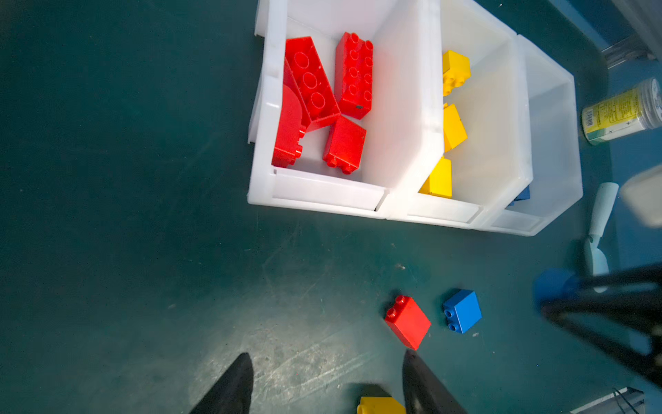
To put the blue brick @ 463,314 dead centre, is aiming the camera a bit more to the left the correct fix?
no
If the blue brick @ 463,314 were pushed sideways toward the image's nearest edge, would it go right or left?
right
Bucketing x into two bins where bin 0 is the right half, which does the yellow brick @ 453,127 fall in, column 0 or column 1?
column 0
